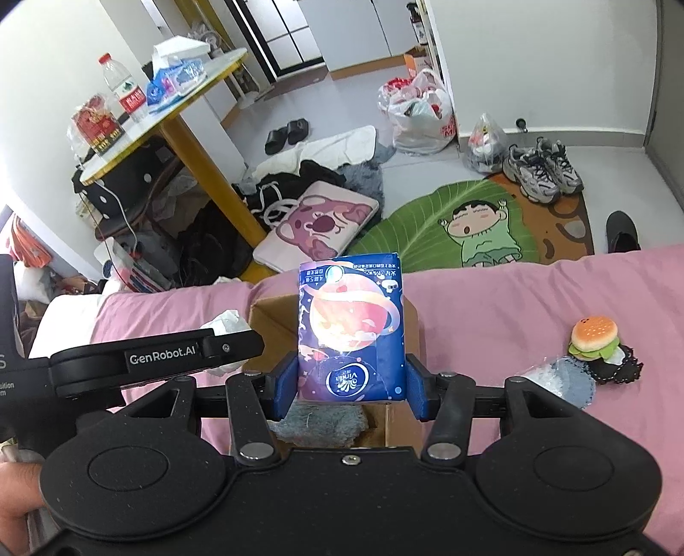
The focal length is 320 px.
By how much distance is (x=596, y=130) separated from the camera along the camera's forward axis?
897 millimetres

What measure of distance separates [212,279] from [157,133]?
2.194 feet

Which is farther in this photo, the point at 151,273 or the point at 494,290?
the point at 151,273

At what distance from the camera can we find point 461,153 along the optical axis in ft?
3.768

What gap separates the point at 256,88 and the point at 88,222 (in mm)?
2084

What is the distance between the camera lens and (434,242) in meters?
0.967

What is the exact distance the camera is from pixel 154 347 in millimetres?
115

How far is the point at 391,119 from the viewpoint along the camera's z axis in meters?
1.154

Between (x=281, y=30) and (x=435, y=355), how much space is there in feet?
9.784

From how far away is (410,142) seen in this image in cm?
118.3

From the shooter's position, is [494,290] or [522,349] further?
[494,290]

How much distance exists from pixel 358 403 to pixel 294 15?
9.829 ft

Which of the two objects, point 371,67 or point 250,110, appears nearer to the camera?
point 371,67

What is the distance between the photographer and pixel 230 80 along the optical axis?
2.229 meters

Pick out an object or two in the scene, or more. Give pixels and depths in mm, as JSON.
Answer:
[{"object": "burger-shaped plush", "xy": [594, 336], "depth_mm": 238}, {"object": "planet", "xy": [351, 334], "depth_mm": 128}]

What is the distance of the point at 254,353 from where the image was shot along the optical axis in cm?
16.8

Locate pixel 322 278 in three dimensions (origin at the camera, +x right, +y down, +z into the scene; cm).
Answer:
(-1.2, -0.2, 13.9)

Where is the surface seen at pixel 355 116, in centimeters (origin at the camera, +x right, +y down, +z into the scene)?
(2.2, -92.0, 160.5)
